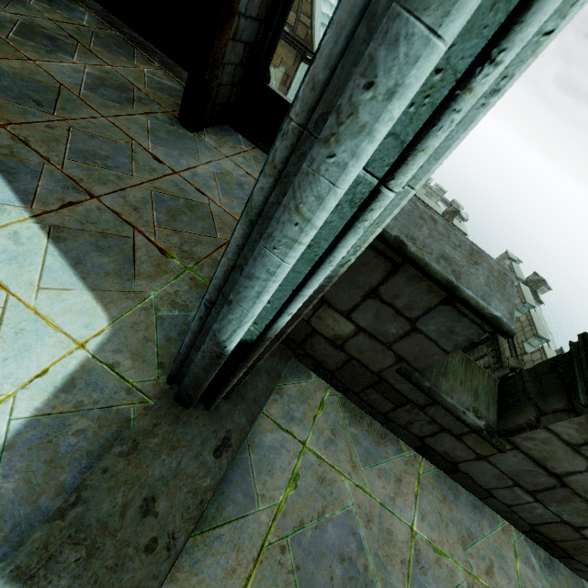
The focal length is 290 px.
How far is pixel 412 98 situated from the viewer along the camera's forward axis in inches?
30.9

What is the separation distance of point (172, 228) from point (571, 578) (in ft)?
18.3

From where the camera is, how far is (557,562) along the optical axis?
9.98ft

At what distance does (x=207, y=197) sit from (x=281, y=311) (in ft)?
10.2

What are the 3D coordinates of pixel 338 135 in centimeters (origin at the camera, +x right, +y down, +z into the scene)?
(12, -43, 81)

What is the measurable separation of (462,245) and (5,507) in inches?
127

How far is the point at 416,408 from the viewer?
8.88ft

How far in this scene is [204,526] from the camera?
6.12ft

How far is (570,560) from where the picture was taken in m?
2.98

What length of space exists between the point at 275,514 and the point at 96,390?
1525mm

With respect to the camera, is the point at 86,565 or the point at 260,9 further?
the point at 260,9

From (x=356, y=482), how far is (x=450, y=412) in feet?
3.32

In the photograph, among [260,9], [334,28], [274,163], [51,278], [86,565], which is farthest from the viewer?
[260,9]

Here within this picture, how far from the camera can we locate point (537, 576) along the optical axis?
2824mm

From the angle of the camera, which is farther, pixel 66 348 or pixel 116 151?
pixel 116 151

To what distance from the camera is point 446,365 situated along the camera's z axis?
2715 mm

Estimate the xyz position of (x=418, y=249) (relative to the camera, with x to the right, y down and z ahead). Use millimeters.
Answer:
(832, -298, 1966)

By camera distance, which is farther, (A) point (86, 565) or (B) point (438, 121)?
(A) point (86, 565)

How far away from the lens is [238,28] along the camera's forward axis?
4242mm

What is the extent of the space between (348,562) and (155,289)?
8.74 feet

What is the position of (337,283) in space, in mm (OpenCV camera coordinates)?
(344, -83, 2320)

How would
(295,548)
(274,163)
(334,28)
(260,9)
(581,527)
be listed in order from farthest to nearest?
(260,9) → (581,527) → (295,548) → (274,163) → (334,28)

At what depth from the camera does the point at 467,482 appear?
299 centimetres
